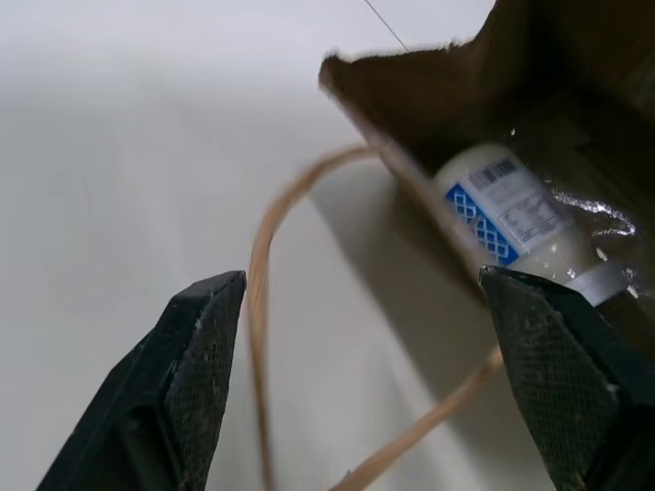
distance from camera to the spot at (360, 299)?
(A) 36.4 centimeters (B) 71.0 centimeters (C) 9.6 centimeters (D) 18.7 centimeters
D
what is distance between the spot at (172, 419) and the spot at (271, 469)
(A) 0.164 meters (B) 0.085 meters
B
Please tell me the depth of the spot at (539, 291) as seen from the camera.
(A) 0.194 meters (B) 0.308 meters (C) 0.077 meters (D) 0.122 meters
C
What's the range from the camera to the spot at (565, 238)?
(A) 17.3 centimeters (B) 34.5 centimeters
A
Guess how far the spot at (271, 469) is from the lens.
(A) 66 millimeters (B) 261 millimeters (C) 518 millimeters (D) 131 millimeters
D
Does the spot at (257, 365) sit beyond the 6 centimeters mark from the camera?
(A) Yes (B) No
A
